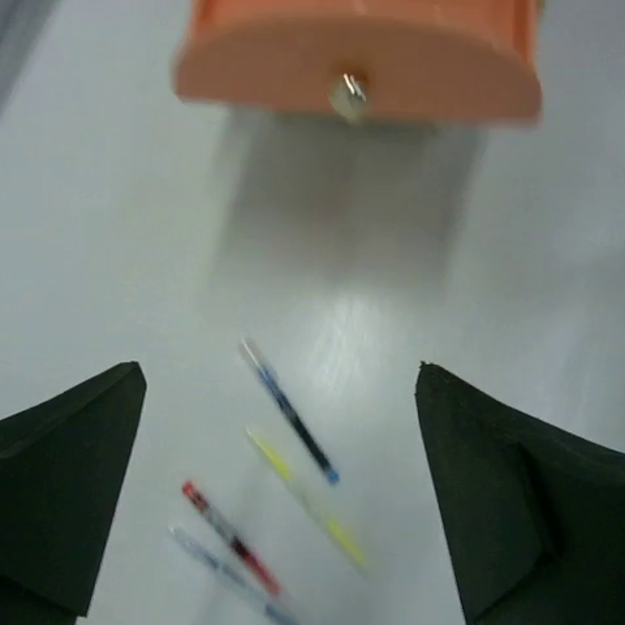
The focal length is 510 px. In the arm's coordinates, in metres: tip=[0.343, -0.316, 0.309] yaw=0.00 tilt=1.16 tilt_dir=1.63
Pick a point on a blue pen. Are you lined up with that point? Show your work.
Blue pen: pixel (289, 423)
Going straight down, the gripper lands at: (333, 431)
Error right in the image: about -0.037 m
Error up in the image: about 0.007 m
Image right, in the arm's axes = (cos(yaw), sin(yaw)) = (cos(0.00), sin(0.00)) = (1.000, 0.000)
Image up, in the arm's axes = (-sin(yaw), cos(yaw)) = (0.000, 1.000)
Move = error right * image right + error up * image up = -0.037 * (1.000, 0.000) + 0.007 * (0.000, 1.000) = (-0.037, 0.007) m
Target = tip + move = (0.343, -0.316) + (-0.037, 0.007) = (0.306, -0.309) m
Length of the move = sqrt((-0.037)^2 + 0.007^2) = 0.038 m
Lined up (within 0.02 m)? 0.038 >= 0.02, so no
